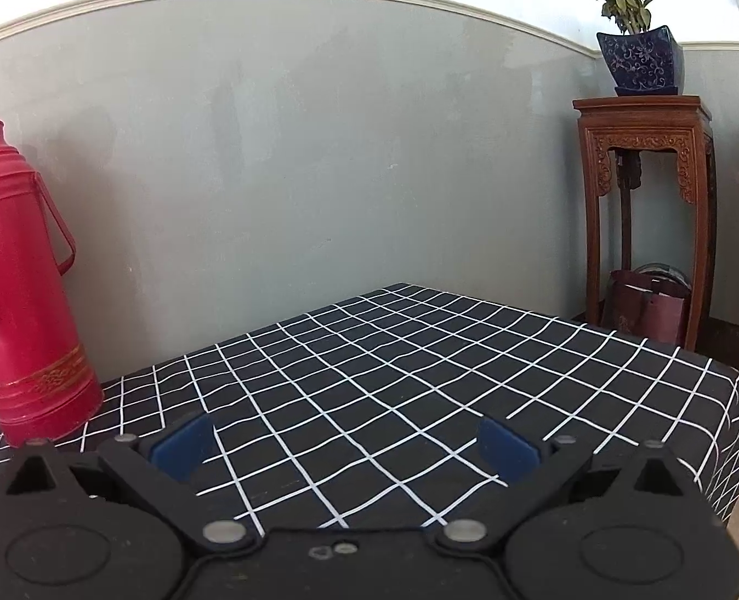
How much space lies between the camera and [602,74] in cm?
103.2

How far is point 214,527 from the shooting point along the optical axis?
0.177 feet

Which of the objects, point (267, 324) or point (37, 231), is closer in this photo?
point (37, 231)

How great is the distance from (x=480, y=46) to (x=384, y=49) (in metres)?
0.265

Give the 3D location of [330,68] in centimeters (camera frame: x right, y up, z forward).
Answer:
(-5.7, 37.1, 57.7)

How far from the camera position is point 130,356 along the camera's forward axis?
0.485 m

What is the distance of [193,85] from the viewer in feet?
1.558

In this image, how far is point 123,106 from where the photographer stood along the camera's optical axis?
0.429 metres

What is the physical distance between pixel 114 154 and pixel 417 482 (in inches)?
20.38

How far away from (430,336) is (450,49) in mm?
599

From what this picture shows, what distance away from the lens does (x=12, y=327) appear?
289 mm

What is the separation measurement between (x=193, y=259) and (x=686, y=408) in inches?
22.85

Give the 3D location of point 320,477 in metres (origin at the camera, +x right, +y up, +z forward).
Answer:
(-0.033, -0.122, 0.261)

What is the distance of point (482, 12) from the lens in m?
0.725

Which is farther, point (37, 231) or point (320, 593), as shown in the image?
point (37, 231)

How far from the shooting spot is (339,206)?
62.6 cm

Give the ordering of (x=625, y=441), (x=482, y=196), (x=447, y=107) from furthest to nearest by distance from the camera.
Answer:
1. (x=482, y=196)
2. (x=447, y=107)
3. (x=625, y=441)

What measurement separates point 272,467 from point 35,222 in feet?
1.142

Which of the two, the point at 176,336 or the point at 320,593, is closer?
the point at 320,593

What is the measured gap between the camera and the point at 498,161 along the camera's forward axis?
2.629 feet

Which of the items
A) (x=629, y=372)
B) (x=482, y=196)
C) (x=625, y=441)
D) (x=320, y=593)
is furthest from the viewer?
(x=482, y=196)

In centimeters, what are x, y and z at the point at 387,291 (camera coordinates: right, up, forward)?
(2.9, 1.3, 65.4)

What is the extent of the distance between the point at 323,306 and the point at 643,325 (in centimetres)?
70.4
